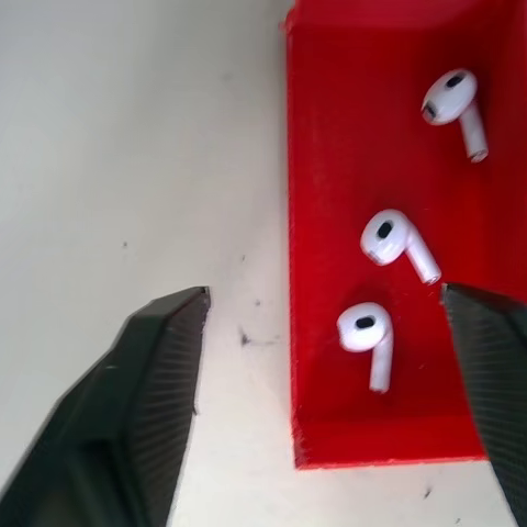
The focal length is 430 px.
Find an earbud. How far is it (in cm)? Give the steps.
Pixel: (448, 101)
Opposite edges: (429, 122), (479, 114)
Apparent span = sqrt((479 - 429)**2 + (122 - 114)**2) = 51 px
Actual span ~ 2.0 cm
Depth = focal length * actual span / apparent span = 430 * 2.0 / 51 = 16.9 cm
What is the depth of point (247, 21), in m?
0.185
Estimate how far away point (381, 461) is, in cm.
14.4
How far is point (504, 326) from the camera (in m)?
0.075
